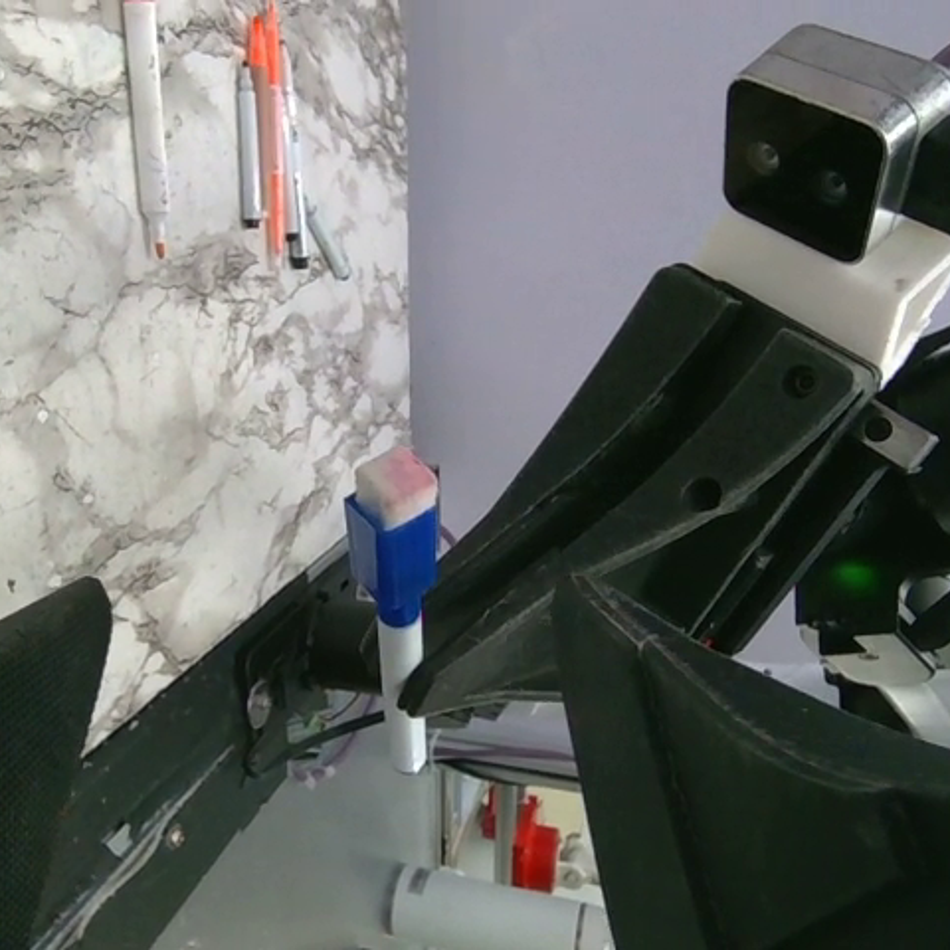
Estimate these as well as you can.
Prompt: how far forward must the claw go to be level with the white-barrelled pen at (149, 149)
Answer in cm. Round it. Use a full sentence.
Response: The white-barrelled pen at (149, 149) lies ahead of the gripper tips, along the gripper axis, by 27 cm.

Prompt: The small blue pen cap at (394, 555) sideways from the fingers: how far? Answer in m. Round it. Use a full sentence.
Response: For the fingers to line up with the small blue pen cap at (394, 555), the hand should shift 0.01 m right.

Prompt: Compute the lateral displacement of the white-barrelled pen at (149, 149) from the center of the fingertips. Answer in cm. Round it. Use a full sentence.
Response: Compared with the fingertips, the white-barrelled pen at (149, 149) sits off to the side by 9 cm left.

